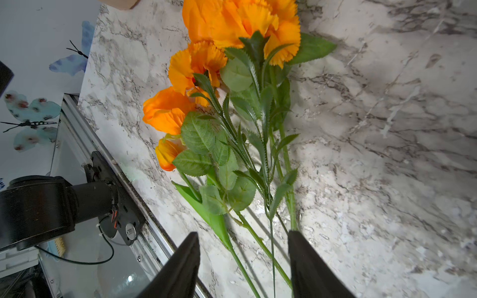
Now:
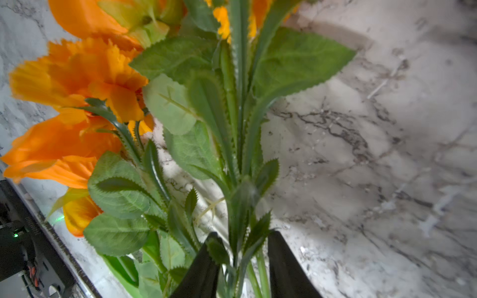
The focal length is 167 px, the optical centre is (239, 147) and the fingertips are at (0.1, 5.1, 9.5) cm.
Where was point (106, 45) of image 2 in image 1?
[208, 45]
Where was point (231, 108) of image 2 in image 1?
[272, 74]
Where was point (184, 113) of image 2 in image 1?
[244, 79]
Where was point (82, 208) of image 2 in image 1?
[169, 150]
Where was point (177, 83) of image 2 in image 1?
[242, 62]
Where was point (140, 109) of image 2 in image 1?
[218, 80]
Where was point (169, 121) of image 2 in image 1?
[235, 85]
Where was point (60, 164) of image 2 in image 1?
[169, 114]
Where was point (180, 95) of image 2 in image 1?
[244, 69]
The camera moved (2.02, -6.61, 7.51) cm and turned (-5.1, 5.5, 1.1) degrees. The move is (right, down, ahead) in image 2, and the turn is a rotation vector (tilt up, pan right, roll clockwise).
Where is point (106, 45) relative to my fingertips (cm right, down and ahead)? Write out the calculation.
Same point in image 1: (208, 45)
Lens distortion: small
With the camera's turn undone = (208, 45) rotated by (5.1, -5.5, -1.1) degrees = (186, 21)
Shift in x = 186 − 106 = 80 px
Pixels from centre = 186 − 239 = -53 px
Depth = (focal length × move right − pixels from centre × move ahead) ÷ shift = (167 × 2.02 − (-53) × 7.51) ÷ 80 = (337.34 − (-398.03)) ÷ 80 = 735.37 ÷ 80 = 9.2 cm
Right of the camera ≈ -7.4 cm
Down from the camera ≈ -5.3 cm
Offset = (right, down, depth) − fingertips = (-7.4, -5.3, 9.2) − (0.1, 5.1, 9.5) = (-7.5, -10.4, -0.3) cm
Between the fingers? no
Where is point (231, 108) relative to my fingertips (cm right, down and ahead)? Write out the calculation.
Same point in image 1: (272, 74)
Lens distortion: small, but non-square pixels can throw off triangulation
Depth ≈ 8.0 cm
Right of the camera = (x − centre x) × depth ÷ focal length = (231 − 239) × 8.0 ÷ 167 = -0.4 cm
Down from the camera = (y − centre y) × depth ÷ focal length = (108 − 147) × 8.0 ÷ 167 = -1.9 cm
Offset = (right, down, depth) − fingertips = (-0.4, -1.9, 8.0) − (0.1, 5.1, 9.5) = (-0.5, -7.0, -1.5) cm
Between the fingers? no
